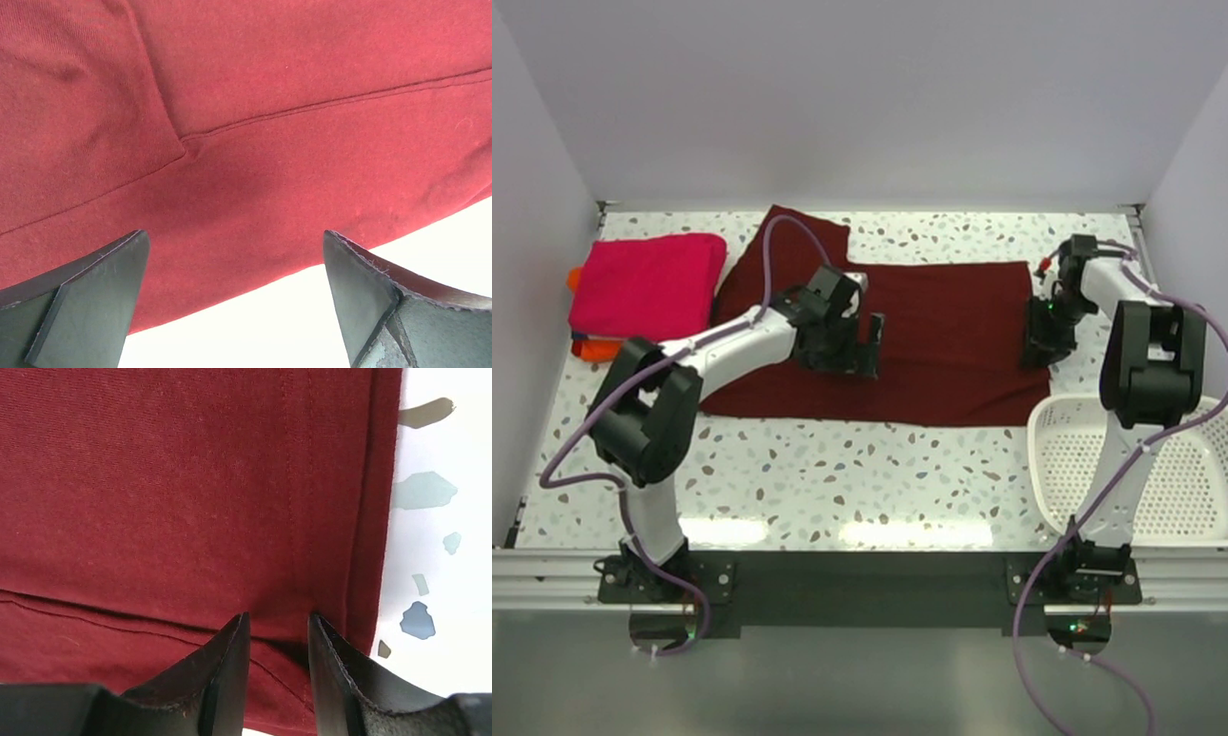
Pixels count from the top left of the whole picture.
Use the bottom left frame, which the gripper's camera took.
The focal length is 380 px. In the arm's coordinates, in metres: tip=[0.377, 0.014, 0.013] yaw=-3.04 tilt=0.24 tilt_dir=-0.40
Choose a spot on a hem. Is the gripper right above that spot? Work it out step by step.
Hem: at (370, 534)
Where the gripper would land: (277, 622)
Offset right in the image: about 0.028 m
Offset up in the image: about 0.049 m
Image right, in the arm's axes = (cos(yaw), sin(yaw)) = (cos(-3.04), sin(-3.04)) = (-0.995, -0.101)
Image up, in the arm's axes = (-sin(yaw), cos(yaw)) = (0.101, -0.995)
Move = offset right * image right + offset up * image up = 0.028 * (-0.995, -0.101) + 0.049 * (0.101, -0.995) = (-0.023, -0.052) m
New position = tip + move = (0.377, 0.014) + (-0.023, -0.052) = (0.354, -0.038) m
Length of the move = sqrt((-0.023)^2 + (-0.052)^2) = 0.057 m
Lined up (within 0.02 m)? 0.057 >= 0.02, so no
